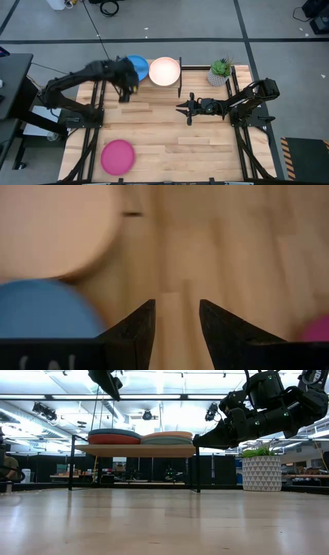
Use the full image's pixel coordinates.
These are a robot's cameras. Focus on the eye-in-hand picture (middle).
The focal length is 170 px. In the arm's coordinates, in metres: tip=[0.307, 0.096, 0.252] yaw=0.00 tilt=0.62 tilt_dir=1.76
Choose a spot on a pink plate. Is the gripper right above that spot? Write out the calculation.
Pink plate: at (318, 330)
Where the gripper would land: (187, 318)
Error right in the picture ≈ 0.249 m
Error up in the picture ≈ -0.026 m
Picture right, in the arm's axes = (cos(yaw), sin(yaw)) = (cos(0.00), sin(0.00)) = (1.000, 0.000)
Picture up, in the arm's axes = (-sin(yaw), cos(yaw)) = (0.000, 1.000)
Move = error right × picture right + error up × picture up = 0.249 × (1.000, 0.000) + (-0.026) × (0.000, 1.000) = (0.249, -0.026) m
New position = tip + move = (0.307, 0.096) + (0.249, -0.026) = (0.556, 0.070) m
Length of the move = √(0.249² + (-0.026)²) = 0.250 m
Lined up (within 0.02 m)? 0.250 ≥ 0.02, so no
